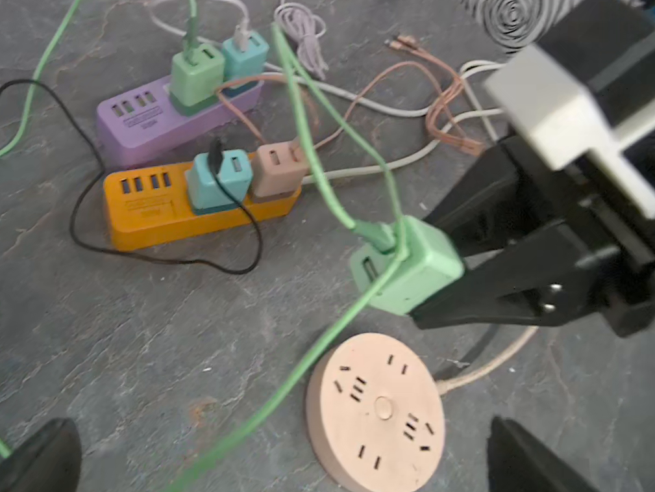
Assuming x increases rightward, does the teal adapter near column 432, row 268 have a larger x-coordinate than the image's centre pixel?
Yes.
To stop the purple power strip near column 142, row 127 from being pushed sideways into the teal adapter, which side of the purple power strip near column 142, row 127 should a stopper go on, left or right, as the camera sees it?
Right.
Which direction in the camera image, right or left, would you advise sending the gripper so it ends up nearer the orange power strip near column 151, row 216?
Left.
